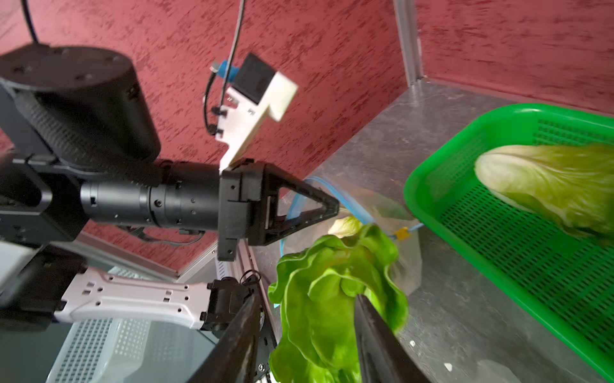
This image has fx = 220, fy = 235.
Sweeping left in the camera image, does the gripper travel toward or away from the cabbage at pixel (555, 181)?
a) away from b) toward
a
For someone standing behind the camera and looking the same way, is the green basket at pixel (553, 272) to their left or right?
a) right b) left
a
